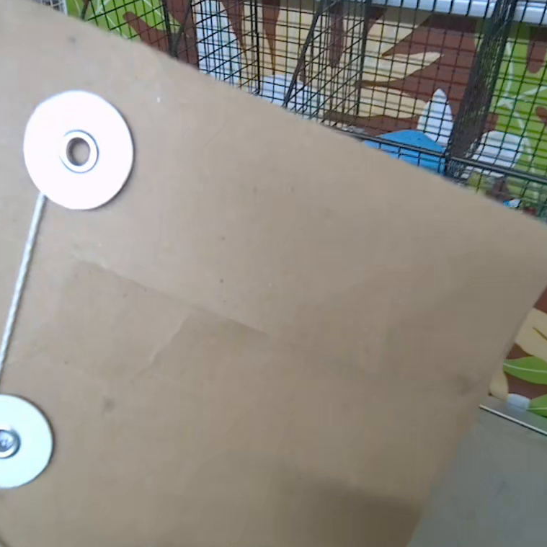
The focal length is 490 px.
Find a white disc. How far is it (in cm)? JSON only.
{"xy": [78, 147], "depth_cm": 11.6}
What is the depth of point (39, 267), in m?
0.120
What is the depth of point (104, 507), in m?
0.130
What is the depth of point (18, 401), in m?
0.124
